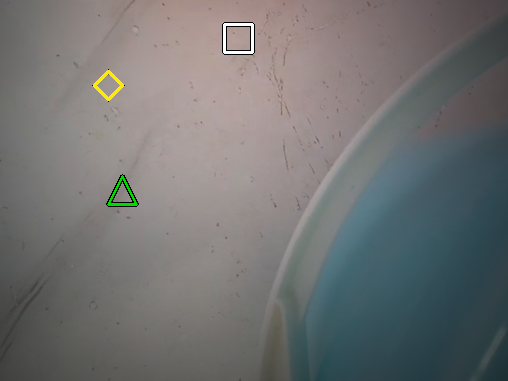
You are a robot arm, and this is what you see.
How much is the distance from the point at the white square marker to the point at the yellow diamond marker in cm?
8.9 cm.
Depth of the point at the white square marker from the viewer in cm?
35.1 cm.
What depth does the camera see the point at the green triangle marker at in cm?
31.2 cm.
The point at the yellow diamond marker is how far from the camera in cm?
33.2 cm.
